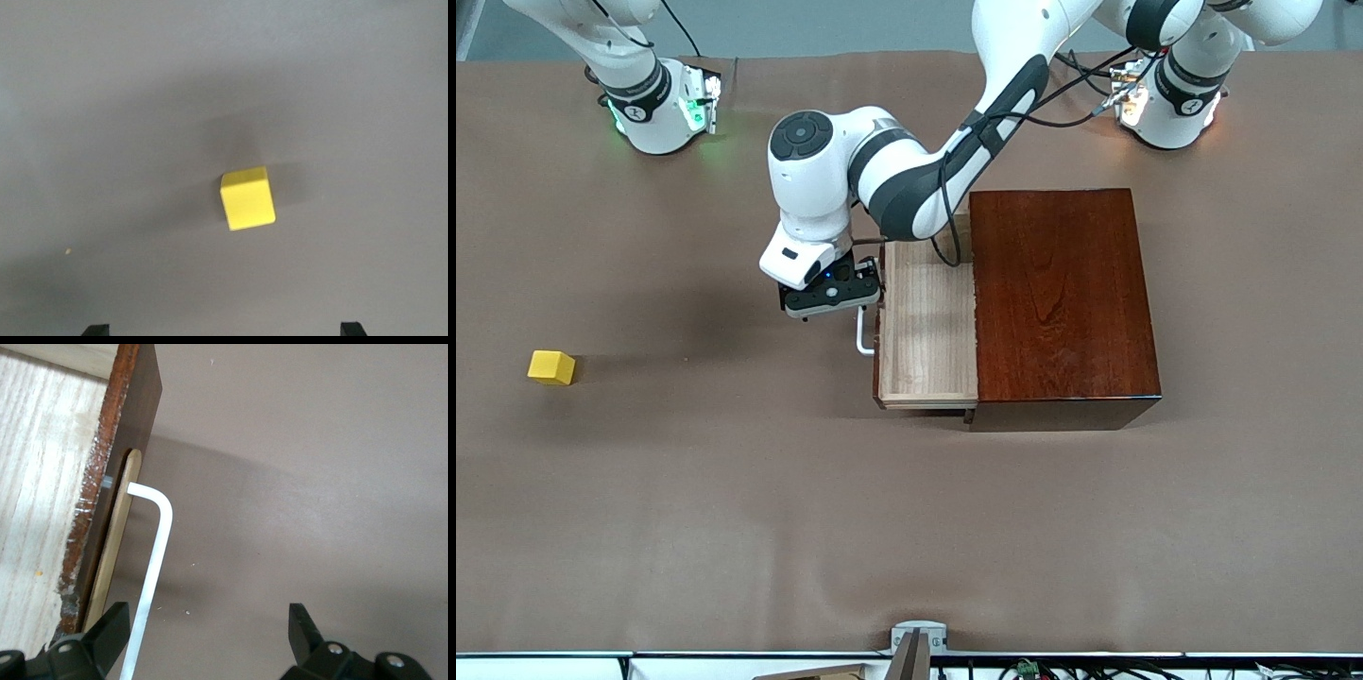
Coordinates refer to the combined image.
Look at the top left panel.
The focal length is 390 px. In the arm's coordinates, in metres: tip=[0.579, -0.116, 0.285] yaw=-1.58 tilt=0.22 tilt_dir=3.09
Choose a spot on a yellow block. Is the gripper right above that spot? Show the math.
Yellow block: at (248, 199)
Going straight down, the gripper lands at: (241, 155)
Offset right in the image ~ 0.008 m
Offset up in the image ~ -0.035 m
Image right, in the arm's axes = (cos(yaw), sin(yaw)) = (cos(-1.58), sin(-1.58)) = (-0.009, -1.000)
Image up, in the arm's axes = (-sin(yaw), cos(yaw)) = (1.000, -0.009)
Move = offset right * image right + offset up * image up = 0.008 * (-0.009, -1.000) + (-0.035) * (1.000, -0.009) = (-0.035, -0.008) m
New position = tip + move = (0.579, -0.116) + (-0.035, -0.008) = (0.544, -0.124) m
Distance to move = sqrt((-0.035)**2 + (-0.008)**2) = 0.036 m
Lined up (within 0.02 m)? 0.036 >= 0.02, so no
